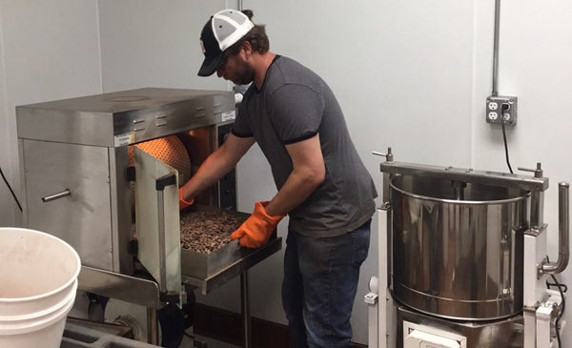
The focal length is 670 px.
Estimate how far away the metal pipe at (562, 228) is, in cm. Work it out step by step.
Edges: (568, 183), (548, 273)
Actual size ≈ 25.9 cm
Size in pixels = √((568 - 548)² + (273 - 183)²) = 92 px
Distance = focal length × actual size / size in pixels = 670 × 25.9 / 92 = 188.6 cm
